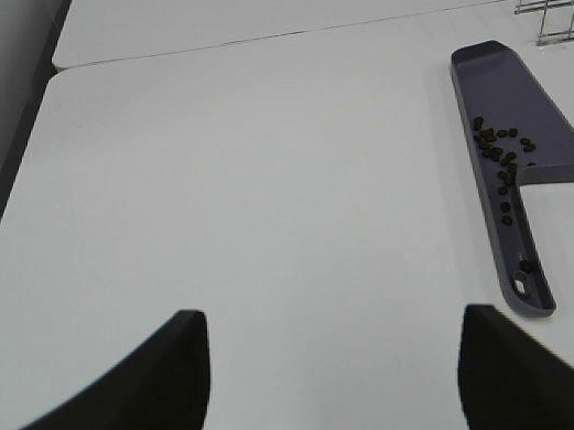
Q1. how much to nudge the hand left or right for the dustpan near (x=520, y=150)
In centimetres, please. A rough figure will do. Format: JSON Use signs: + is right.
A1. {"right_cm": 18}

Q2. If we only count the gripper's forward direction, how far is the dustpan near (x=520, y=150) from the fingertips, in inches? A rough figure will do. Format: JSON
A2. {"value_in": 15}

